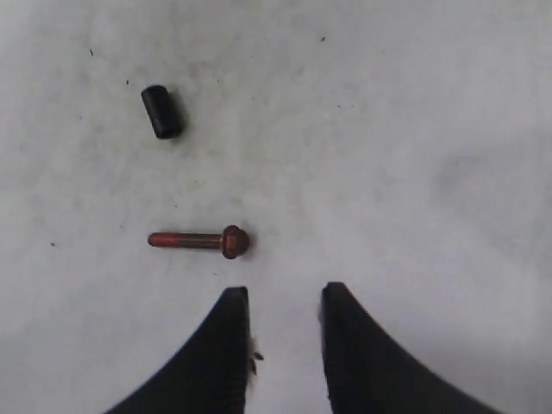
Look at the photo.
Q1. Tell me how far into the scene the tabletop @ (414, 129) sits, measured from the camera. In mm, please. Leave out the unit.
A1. 219

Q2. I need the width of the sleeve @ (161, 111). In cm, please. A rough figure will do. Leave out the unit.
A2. 2

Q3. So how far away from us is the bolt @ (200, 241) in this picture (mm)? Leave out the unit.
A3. 255

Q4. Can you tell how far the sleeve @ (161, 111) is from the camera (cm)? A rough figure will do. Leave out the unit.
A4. 27

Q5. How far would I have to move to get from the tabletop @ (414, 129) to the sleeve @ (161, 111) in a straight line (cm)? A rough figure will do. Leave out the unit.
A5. 15

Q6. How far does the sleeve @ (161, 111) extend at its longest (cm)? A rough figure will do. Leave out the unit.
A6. 3

